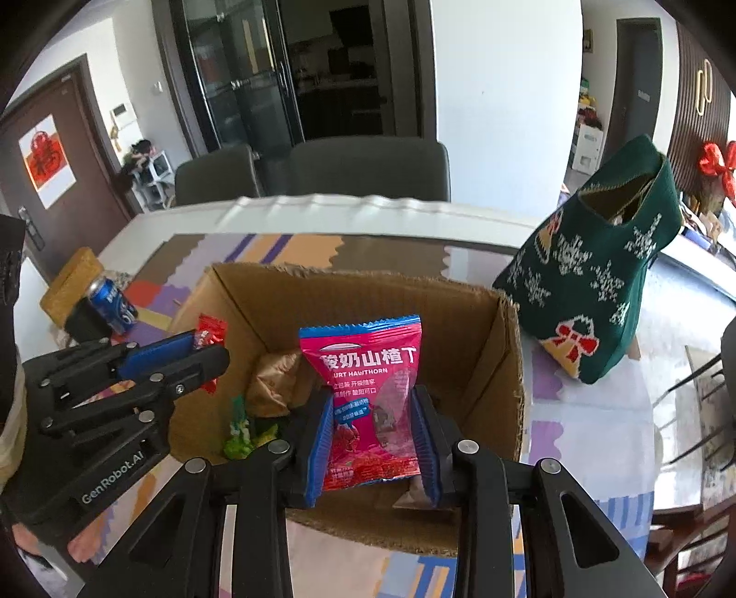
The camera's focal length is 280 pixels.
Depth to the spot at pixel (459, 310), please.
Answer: 180 millimetres from the camera.
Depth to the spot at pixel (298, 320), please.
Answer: 241 millimetres from the camera.
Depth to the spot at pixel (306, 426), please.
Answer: 85 millimetres from the camera.
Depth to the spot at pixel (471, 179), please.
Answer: 1132 millimetres from the camera.
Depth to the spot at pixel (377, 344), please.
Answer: 118 millimetres from the camera.
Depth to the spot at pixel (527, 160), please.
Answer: 965 millimetres from the camera.
